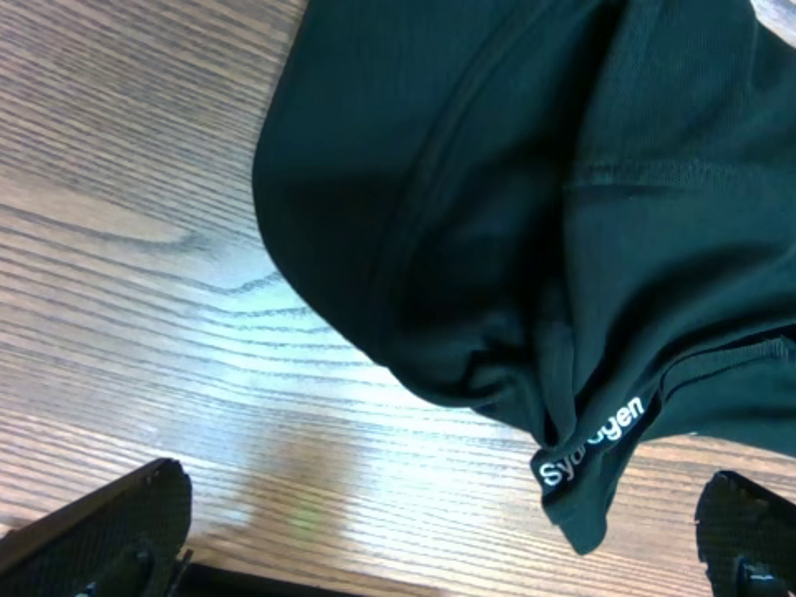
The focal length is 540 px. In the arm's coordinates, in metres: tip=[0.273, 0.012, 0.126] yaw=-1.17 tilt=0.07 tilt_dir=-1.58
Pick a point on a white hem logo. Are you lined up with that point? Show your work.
White hem logo: at (554, 471)
Going straight down, the gripper lands at: (426, 233)
Gap right in the image ~ 0.048 m
Gap up in the image ~ -0.081 m
Image right, in the arm's axes = (cos(yaw), sin(yaw)) = (cos(-1.17), sin(-1.17)) = (0.390, -0.921)
Image up, in the arm's axes = (-sin(yaw), cos(yaw)) = (0.921, 0.390)
Move = gap right * image right + gap up * image up = 0.048 * (0.390, -0.921) + (-0.081) * (0.921, 0.390) = (-0.056, -0.076) m
Goal = tip + move = (0.273, 0.012) + (-0.056, -0.076) = (0.217, -0.064) m
Length of the move = sqrt((-0.056)**2 + (-0.076)**2) = 0.094 m
Lined up (within 0.02 m)? 0.094 >= 0.02, so no
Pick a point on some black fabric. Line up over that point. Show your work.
Black fabric: at (599, 213)
Going straight down, the gripper lands at: (426, 233)
Gap right in the image ~ 0.061 m
Gap up in the image ~ 0.013 m
Image right, in the arm's axes = (cos(yaw), sin(yaw)) = (cos(-1.17), sin(-1.17)) = (0.390, -0.921)
Image up, in the arm's axes = (-sin(yaw), cos(yaw)) = (0.921, 0.390)
Move = gap right * image right + gap up * image up = 0.061 * (0.390, -0.921) + 0.013 * (0.921, 0.390) = (0.036, -0.051) m
Goal = tip + move = (0.273, 0.012) + (0.036, -0.051) = (0.309, -0.039) m
Length of the move = sqrt(0.036**2 + (-0.051)**2) = 0.062 m
Lined up to begin with (within 0.02 m)? 0.062 >= 0.02, so no
